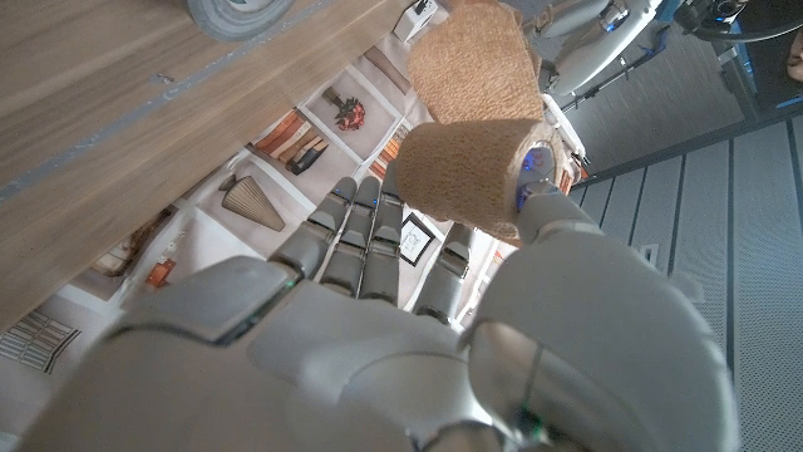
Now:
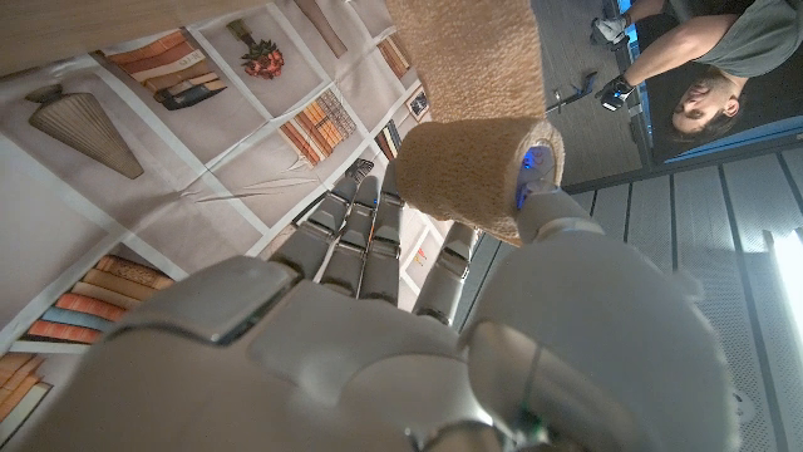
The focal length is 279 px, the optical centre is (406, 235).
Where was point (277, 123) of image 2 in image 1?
[367, 164]
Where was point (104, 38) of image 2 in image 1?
[254, 133]
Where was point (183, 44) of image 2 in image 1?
[296, 120]
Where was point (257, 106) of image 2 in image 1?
[351, 154]
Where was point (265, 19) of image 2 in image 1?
[347, 80]
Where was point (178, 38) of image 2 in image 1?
[293, 116]
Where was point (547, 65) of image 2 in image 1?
[607, 32]
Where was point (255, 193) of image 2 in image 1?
hidden
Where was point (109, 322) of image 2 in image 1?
hidden
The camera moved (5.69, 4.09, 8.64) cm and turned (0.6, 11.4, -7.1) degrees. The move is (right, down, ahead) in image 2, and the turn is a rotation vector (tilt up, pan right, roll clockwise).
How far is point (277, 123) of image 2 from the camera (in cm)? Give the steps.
In image 1: (367, 164)
Lens distortion: small, but non-square pixels can throw off triangulation
Depth ≈ 59.4 cm
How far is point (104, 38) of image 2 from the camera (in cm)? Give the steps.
In image 1: (254, 133)
Lens distortion: small, but non-square pixels can throw off triangulation
Depth ≈ 41.7 cm
